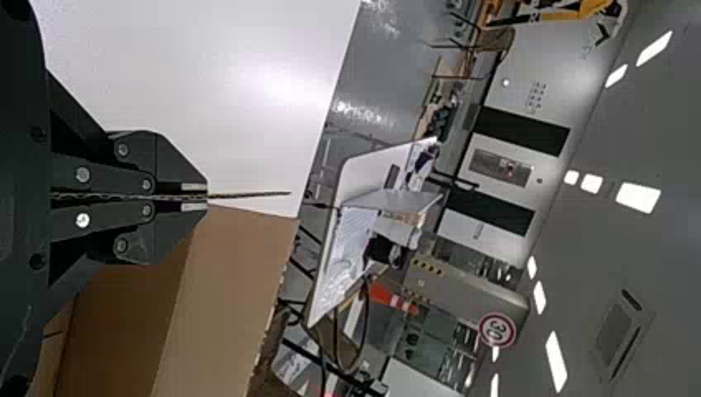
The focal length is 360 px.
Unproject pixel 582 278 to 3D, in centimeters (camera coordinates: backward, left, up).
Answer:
(-501.5, -327.7, -115.5)

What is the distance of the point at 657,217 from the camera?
3656 mm

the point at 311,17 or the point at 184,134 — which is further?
the point at 311,17

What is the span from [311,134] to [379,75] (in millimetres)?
2507

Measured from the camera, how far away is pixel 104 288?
24.8cm

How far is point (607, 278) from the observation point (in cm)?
423.1

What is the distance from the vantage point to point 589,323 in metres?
4.208

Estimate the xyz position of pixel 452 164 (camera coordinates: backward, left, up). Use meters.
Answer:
(-9.660, -2.733, 0.880)

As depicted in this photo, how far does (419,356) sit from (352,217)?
10633 millimetres

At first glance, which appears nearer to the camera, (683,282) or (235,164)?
(235,164)

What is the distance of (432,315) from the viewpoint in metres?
10.322

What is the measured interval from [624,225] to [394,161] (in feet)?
14.442

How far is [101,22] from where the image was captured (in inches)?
9.73

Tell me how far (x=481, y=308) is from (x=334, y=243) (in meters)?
7.358

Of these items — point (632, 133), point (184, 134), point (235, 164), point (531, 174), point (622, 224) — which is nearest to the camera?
point (184, 134)

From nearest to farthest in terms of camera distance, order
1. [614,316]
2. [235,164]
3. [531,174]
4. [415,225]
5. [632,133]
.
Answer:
[235,164] < [415,225] < [614,316] < [632,133] < [531,174]

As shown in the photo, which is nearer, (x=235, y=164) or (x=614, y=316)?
(x=235, y=164)

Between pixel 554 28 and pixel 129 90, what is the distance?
408.39 inches

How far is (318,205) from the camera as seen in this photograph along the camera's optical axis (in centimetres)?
102.5

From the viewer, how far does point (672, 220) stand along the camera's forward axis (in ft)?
11.008

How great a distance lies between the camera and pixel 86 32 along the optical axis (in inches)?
9.51

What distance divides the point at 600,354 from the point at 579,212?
3590mm

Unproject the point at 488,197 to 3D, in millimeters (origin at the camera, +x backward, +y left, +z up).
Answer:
(-9547, -3677, -14)
